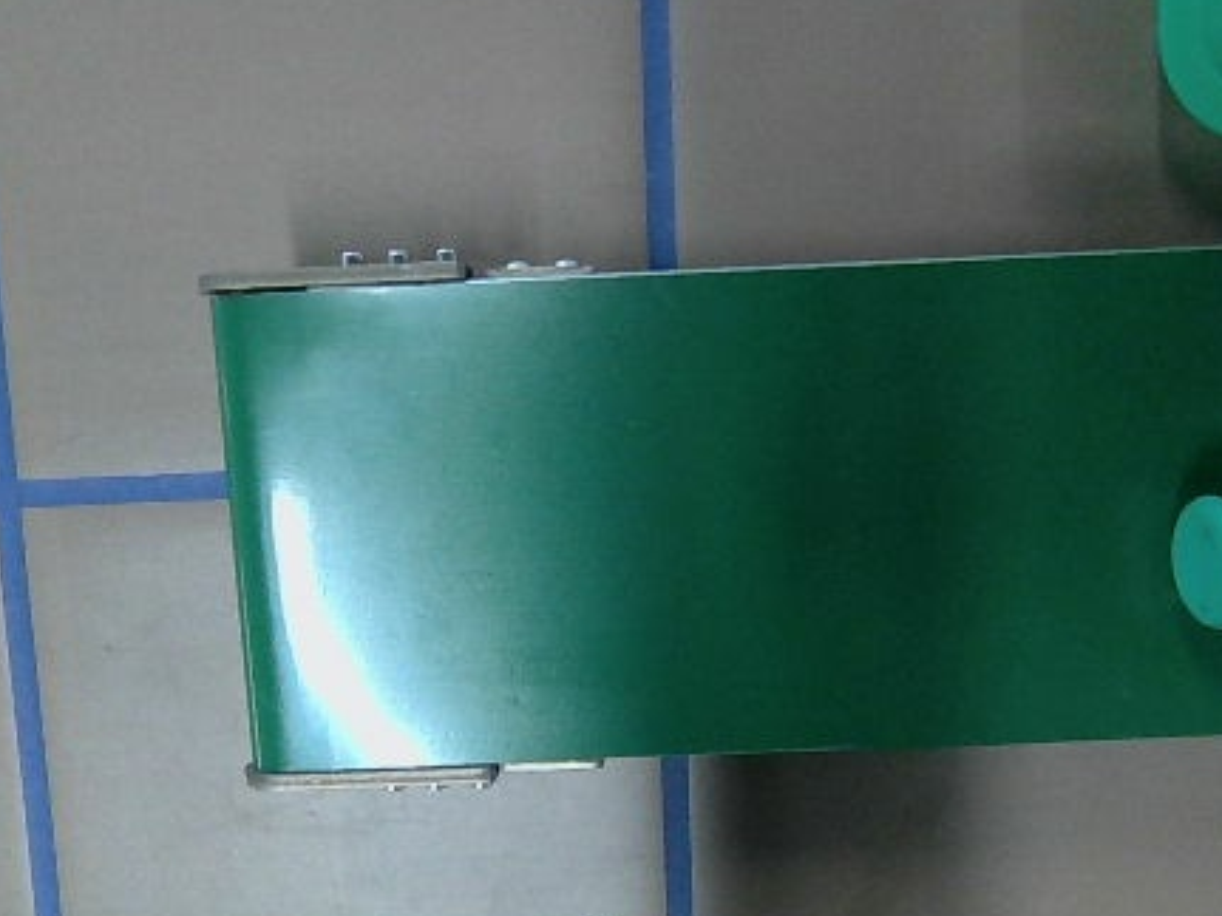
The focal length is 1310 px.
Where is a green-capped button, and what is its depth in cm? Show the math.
Location: (1220, 560)
Endpoints: (1217, 497), (1217, 628)
Apparent size = 628 - 497 = 131 px
Physical size ≈ 3.8 cm
Depth = focal length * physical size / apparent size = 1310 * 3.8 / 131 = 38.0 cm
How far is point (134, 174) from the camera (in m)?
0.46
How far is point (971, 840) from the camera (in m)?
0.49
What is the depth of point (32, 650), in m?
0.49
